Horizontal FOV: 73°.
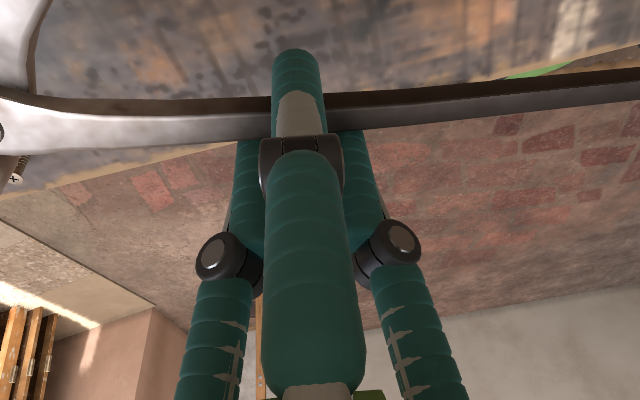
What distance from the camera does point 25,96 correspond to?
0.115 meters

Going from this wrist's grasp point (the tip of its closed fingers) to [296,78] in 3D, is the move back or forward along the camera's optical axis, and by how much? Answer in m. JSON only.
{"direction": "back", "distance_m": 0.021}

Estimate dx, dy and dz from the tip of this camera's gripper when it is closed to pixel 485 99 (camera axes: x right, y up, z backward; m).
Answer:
(0.056, 0.010, 0.002)

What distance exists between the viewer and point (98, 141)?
12.6cm

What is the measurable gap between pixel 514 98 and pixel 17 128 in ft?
0.469

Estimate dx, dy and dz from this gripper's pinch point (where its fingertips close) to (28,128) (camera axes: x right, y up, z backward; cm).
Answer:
(-7.5, 0.0, 1.2)

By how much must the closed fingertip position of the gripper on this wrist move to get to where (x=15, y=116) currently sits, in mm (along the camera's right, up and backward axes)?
(-76, 3, 15)

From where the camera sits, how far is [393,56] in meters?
0.190

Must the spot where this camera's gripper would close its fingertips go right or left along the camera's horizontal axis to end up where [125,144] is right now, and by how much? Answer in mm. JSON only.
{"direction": "left", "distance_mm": 52}

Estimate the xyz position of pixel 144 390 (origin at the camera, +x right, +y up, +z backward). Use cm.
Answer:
(-78.2, -84.8, -191.9)

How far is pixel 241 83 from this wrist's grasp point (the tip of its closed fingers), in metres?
0.077

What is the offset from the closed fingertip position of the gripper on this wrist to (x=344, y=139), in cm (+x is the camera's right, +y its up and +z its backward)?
(1.3, -0.1, 0.0)

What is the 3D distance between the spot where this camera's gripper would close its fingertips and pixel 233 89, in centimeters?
7.9

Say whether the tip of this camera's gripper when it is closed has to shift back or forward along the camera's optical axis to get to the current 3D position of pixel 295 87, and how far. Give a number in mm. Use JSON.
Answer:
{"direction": "back", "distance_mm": 23}

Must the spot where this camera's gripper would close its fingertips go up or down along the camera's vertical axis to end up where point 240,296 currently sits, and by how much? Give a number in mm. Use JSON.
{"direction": "down", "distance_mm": 43}

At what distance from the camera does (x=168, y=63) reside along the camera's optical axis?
18.4 centimetres

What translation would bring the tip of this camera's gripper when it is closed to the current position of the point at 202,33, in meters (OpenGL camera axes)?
(-0.042, 0.048, -0.044)

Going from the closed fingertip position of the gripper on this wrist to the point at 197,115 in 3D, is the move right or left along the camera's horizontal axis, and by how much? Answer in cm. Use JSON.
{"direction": "left", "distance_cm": 2.9}
